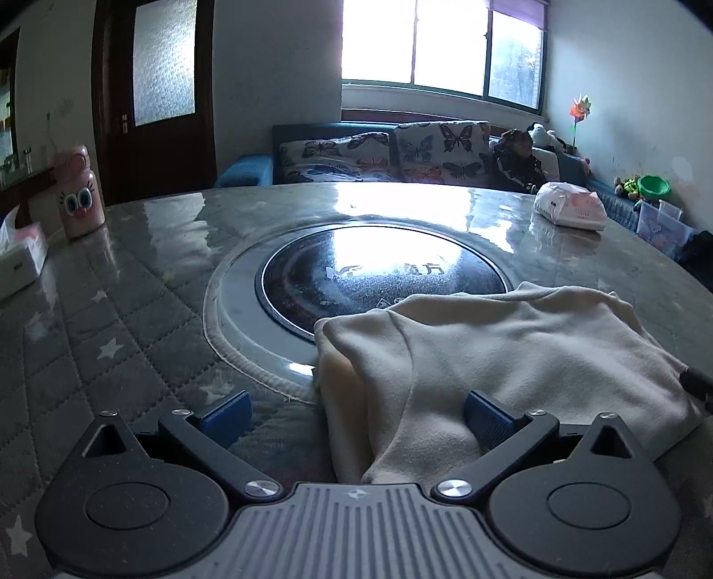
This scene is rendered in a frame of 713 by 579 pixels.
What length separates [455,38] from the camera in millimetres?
2012

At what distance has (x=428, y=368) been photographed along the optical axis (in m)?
0.157

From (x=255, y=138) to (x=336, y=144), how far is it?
0.518 meters

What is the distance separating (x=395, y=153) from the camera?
1707 millimetres

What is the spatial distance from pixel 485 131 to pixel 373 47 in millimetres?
1246

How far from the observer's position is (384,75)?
2.176 metres

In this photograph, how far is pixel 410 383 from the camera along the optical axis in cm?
14.8

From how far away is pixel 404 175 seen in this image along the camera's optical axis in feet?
5.712

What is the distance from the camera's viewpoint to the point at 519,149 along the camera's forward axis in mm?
1660

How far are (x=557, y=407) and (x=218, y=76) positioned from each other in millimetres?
2124

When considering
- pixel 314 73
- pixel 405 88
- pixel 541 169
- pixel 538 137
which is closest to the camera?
pixel 314 73

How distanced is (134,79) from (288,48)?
3.777 feet

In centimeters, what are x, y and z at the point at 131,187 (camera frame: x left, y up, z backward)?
(160.9, 89.7, -181.8)

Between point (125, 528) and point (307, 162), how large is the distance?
1774 mm

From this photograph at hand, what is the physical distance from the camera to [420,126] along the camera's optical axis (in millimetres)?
1648

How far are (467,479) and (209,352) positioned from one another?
0.185 meters

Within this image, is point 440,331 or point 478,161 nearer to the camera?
point 440,331

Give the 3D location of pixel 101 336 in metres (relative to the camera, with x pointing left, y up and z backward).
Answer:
(0.204, -0.018, -0.204)

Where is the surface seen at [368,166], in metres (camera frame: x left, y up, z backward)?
(-0.055, 0.800, -1.674)

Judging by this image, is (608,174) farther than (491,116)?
No

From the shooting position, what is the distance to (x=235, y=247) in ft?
1.090

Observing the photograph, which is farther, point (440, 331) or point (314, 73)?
point (314, 73)

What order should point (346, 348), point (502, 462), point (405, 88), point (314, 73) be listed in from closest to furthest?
point (502, 462) < point (346, 348) < point (314, 73) < point (405, 88)
